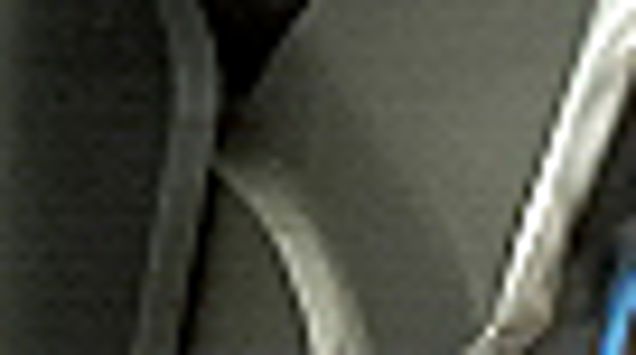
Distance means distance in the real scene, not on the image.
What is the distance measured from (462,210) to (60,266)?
8.8 centimetres

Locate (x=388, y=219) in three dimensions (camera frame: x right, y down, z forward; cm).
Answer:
(1.2, 0.7, 15.1)

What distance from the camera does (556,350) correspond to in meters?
0.16

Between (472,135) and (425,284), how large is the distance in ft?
0.09

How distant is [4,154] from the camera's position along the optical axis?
0.18 meters

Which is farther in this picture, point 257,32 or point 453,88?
point 257,32

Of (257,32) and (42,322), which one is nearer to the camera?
(42,322)

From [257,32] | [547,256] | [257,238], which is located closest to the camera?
[547,256]

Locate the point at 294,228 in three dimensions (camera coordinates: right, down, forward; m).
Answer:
(-0.005, 0.010, 0.162)

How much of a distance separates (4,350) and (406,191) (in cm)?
10.0

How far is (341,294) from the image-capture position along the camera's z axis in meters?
0.16

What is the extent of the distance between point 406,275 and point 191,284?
2.17 inches

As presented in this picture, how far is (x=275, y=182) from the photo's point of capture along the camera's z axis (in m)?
0.17

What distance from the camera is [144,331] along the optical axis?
0.17 m

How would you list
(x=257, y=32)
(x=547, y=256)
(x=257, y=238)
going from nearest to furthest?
1. (x=547, y=256)
2. (x=257, y=238)
3. (x=257, y=32)

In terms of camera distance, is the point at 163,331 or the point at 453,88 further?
the point at 163,331

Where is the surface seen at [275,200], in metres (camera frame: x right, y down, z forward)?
(-0.009, 0.005, 0.166)

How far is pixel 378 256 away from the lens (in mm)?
152

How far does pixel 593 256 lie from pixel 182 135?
77 mm

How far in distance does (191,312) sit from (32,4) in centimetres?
7.5

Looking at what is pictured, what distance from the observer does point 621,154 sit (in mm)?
136

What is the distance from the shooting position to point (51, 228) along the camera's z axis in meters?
0.18

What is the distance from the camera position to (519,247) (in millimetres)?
136
